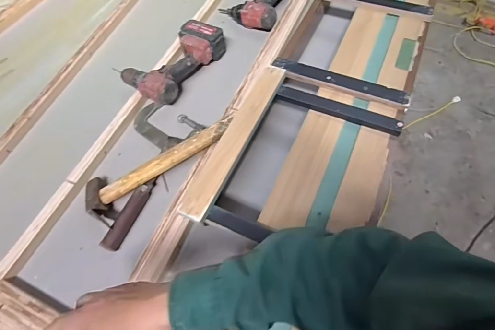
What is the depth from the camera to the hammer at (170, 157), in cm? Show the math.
Edges: (85, 193), (231, 120)
Physical size across the line of sight ≈ 34.0 cm
Size in pixels = √((231 − 85)² + (193 − 120)²) = 163 px
Focal length ≈ 320 px
Depth = focal length × physical size ÷ size in pixels = 320 × 34.0 ÷ 163 = 66.7 cm
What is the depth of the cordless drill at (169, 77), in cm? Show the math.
Edges: (139, 92), (222, 30)
Physical size across the line of sight ≈ 26.7 cm
Size in pixels = √((222 − 139)² + (92 − 30)²) = 104 px
Depth = focal length × physical size ÷ size in pixels = 320 × 26.7 ÷ 104 = 82.2 cm
